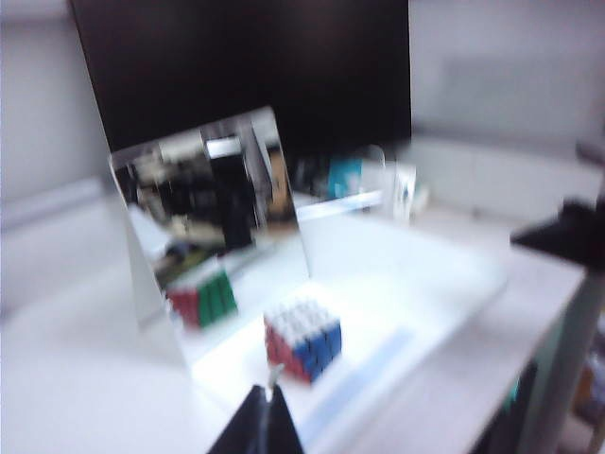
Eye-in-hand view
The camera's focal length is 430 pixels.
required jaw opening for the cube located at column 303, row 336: 7.7 centimetres
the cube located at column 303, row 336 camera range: 40.5 centimetres
